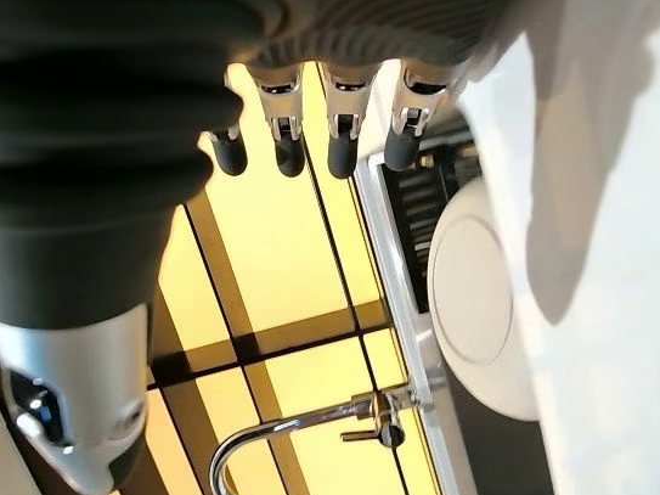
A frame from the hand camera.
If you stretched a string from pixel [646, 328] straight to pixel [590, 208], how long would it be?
2.4 cm
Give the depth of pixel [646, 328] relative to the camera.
7.4 cm
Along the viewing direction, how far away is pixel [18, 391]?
5.6 cm
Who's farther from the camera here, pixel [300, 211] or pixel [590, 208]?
pixel [300, 211]
